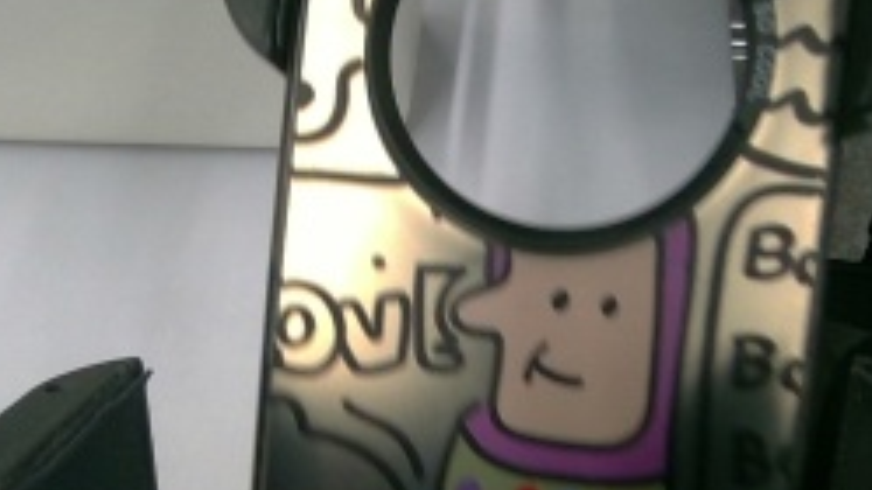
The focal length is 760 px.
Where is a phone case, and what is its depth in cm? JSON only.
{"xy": [534, 390], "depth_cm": 10.8}
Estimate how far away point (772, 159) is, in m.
0.103
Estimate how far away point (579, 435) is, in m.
0.108
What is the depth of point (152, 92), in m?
0.246
